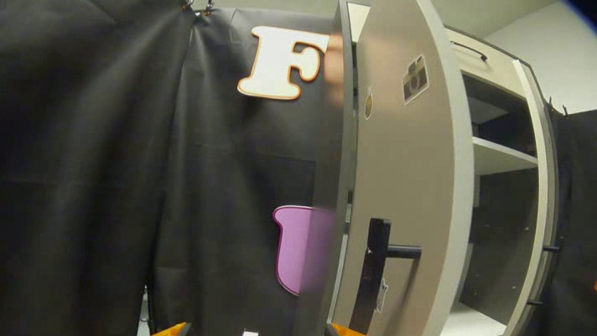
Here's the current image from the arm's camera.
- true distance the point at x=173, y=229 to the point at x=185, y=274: 14.0 cm.
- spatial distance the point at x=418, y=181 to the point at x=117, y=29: 62.0 cm.
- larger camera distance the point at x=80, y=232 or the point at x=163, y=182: The point at x=163, y=182.
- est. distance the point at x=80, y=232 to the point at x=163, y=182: 28.0 cm.
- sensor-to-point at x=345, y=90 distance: 39.4 cm.
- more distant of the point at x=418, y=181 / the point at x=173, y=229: The point at x=173, y=229.
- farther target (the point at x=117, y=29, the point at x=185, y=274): The point at x=185, y=274.
